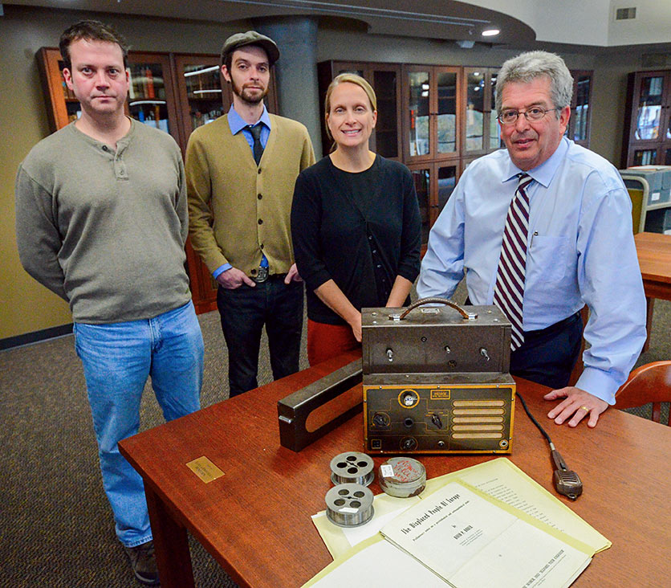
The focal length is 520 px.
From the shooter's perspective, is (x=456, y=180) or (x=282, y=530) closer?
(x=282, y=530)

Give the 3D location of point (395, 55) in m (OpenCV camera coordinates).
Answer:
(0.65, -2.57, 5.60)

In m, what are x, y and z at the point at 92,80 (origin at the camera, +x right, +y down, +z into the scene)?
(-0.68, -0.60, 1.45)

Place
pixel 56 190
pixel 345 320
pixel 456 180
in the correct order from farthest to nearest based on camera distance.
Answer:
pixel 456 180 > pixel 345 320 > pixel 56 190

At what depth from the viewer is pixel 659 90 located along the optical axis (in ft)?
23.8

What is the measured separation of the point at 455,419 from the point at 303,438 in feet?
1.05

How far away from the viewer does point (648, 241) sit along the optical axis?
3.30 metres

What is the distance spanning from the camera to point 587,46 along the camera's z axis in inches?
260

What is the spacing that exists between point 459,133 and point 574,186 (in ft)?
15.6

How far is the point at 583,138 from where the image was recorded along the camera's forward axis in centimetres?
738

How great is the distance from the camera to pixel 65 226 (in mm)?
1505

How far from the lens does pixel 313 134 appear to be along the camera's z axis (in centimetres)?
470

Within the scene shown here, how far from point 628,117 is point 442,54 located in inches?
134

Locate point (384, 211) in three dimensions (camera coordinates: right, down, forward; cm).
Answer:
(16, -27, 171)

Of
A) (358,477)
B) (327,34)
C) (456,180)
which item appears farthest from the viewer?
(456,180)

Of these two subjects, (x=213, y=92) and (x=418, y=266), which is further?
(x=213, y=92)

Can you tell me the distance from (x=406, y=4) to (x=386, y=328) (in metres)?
3.79

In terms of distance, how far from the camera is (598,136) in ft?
26.2

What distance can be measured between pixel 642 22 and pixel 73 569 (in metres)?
8.03

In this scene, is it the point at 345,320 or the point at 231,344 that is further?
the point at 231,344

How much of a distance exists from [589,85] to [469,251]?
6718 millimetres

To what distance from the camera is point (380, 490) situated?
0.97m

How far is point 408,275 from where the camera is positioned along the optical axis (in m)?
1.78
